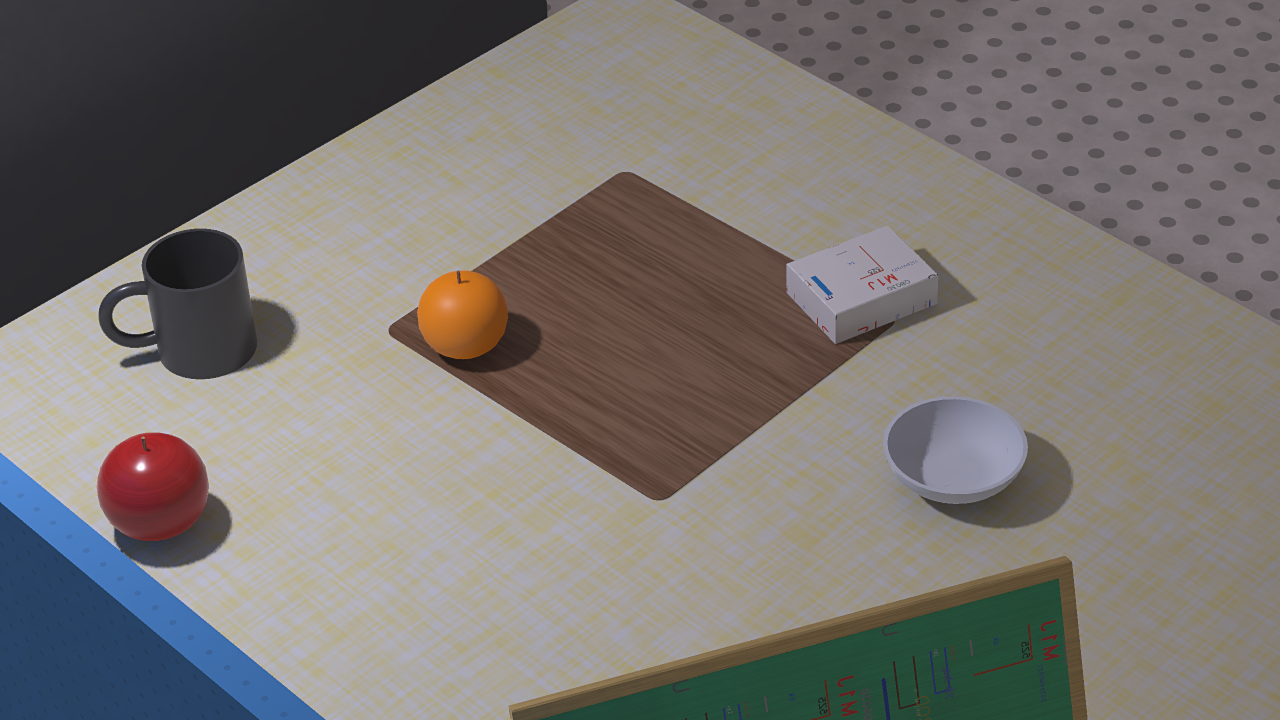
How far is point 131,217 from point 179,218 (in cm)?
5.1

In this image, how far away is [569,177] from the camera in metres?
2.17

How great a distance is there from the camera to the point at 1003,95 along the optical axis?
11.024 feet

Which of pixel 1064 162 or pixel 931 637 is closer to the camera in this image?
pixel 931 637

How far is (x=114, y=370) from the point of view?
79.39 inches

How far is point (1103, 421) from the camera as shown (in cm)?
193.9

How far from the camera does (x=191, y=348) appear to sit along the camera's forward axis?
1.99 metres

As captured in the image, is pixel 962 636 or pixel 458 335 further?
pixel 458 335

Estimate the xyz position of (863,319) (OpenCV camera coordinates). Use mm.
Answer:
(160, -29, 2007)

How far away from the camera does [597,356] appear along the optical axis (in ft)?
6.59

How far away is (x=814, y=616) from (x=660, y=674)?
12.42 inches

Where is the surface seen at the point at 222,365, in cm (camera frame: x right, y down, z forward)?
(-29.8, 0.4, 200.2)

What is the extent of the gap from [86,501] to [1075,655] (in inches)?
27.96

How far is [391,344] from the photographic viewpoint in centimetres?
202.7

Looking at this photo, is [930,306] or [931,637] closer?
[931,637]

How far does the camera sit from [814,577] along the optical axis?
183.5 cm

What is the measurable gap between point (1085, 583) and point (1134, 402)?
0.18m

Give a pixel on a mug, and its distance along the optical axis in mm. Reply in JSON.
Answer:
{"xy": [191, 304], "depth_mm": 1960}
